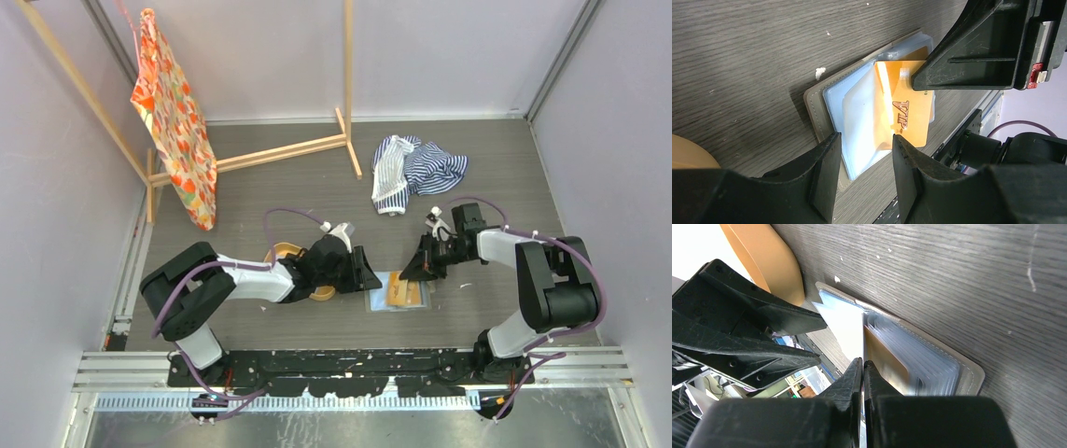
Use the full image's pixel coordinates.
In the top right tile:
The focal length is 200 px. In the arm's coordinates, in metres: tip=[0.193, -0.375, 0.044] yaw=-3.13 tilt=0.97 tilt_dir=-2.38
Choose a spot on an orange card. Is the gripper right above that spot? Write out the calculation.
Orange card: at (909, 117)
Spot straight below the gripper: (844, 129)
Error right in the image: about 0.061 m
Error up in the image: about 0.002 m
Image right, in the arm's axes = (cos(yaw), sin(yaw)) = (cos(-3.13), sin(-3.13)) = (-1.000, -0.012)
Image up, in the arm's axes = (-sin(yaw), cos(yaw)) = (0.012, -1.000)
Move = error right * image right + error up * image up = 0.061 * (-1.000, -0.012) + 0.002 * (0.012, -1.000) = (-0.061, -0.003) m
Goal = tip + move = (0.193, -0.375) + (-0.061, -0.003) = (0.132, -0.378) m
Distance to move = sqrt((-0.061)^2 + (-0.003)^2) = 0.061 m
Lined up (within 0.02 m)? 0.061 >= 0.02, so no
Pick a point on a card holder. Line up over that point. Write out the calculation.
Card holder: at (816, 112)
Spot straight below the gripper: (844, 129)
Error right in the image: about -0.025 m
Error up in the image: about 0.019 m
Image right, in the arm's axes = (cos(yaw), sin(yaw)) = (cos(-3.13), sin(-3.13)) = (-1.000, -0.012)
Image up, in the arm's axes = (-sin(yaw), cos(yaw)) = (0.012, -1.000)
Move = error right * image right + error up * image up = -0.025 * (-1.000, -0.012) + 0.019 * (0.012, -1.000) = (0.025, -0.019) m
Goal = tip + move = (0.193, -0.375) + (0.025, -0.019) = (0.218, -0.394) m
Distance to move = sqrt(0.025^2 + (-0.019)^2) = 0.031 m
Lined up to begin with (within 0.02 m)? 0.031 >= 0.02, so no
